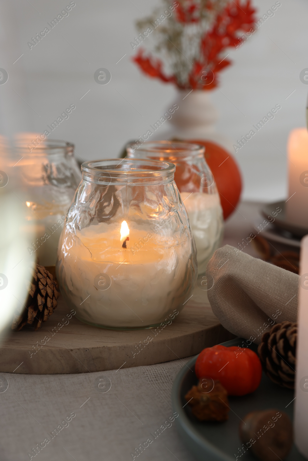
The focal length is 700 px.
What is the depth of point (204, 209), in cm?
51.6
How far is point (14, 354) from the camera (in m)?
0.405
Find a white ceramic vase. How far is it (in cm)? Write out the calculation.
Position in the image: (193, 119)
Edge pixels: (170, 106), (230, 141)
Apparent span = sqrt((230 - 170)^2 + (141 - 106)^2) = 69 px
Actual span ≈ 7.0 cm
Distance from the camera = focal length * actual span / apparent span = 700 * 7.0 / 69 = 71.0 cm
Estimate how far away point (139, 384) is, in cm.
39.6
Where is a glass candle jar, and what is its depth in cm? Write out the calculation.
Position in the image: (126, 245)
Edge pixels: (124, 327), (129, 160)
Apparent span = sqrt((129 - 124)^2 + (327 - 160)^2) = 167 px
Actual span ≈ 10.2 cm
Distance from the camera = focal length * actual span / apparent span = 700 * 10.2 / 167 = 42.8 cm
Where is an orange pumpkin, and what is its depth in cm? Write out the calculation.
Position in the image: (223, 174)
Edge pixels: (209, 141), (234, 209)
Apparent span = sqrt((234 - 209)^2 + (209 - 141)^2) = 72 px
Actual span ≈ 6.6 cm
Distance from the camera = focal length * actual span / apparent span = 700 * 6.6 / 72 = 64.2 cm
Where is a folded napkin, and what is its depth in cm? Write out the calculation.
Position in the image: (249, 292)
Edge pixels: (207, 264), (295, 321)
Apparent span = sqrt((295 - 207)^2 + (321 - 264)^2) = 105 px
Actual span ≈ 6.3 cm
Distance from the camera = focal length * actual span / apparent span = 700 * 6.3 / 105 = 42.0 cm
